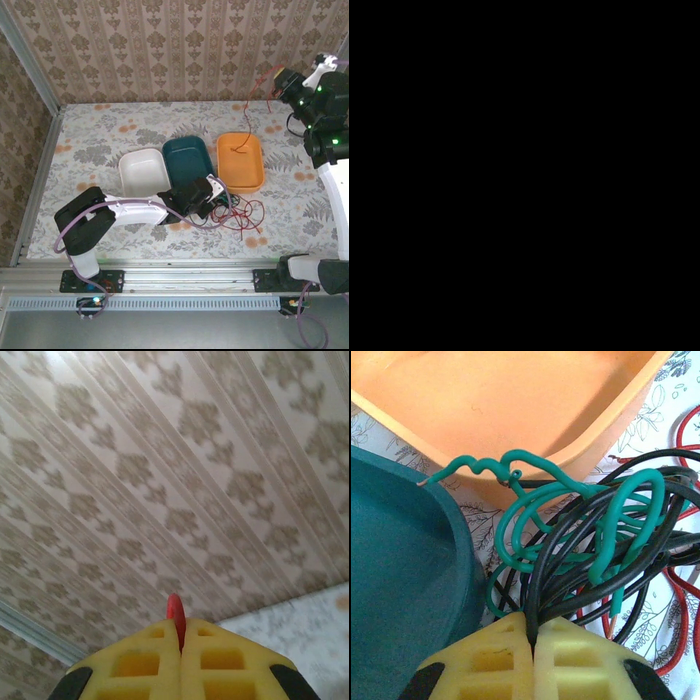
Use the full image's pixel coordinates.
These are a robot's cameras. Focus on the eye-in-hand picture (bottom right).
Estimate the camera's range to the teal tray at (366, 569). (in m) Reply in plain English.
The estimated depth of the teal tray at (366, 569) from the camera is 0.177 meters.
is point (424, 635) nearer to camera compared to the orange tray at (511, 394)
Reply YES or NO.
YES
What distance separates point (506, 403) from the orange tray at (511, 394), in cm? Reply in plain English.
As the crow flies, point (506, 403) to the orange tray at (511, 394) is 0.9 centimeters.
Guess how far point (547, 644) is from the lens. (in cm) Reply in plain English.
From the lens, point (547, 644) is about 7.1 centimeters away.
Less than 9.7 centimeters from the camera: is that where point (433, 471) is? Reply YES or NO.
NO
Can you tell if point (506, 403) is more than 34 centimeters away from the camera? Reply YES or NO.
NO
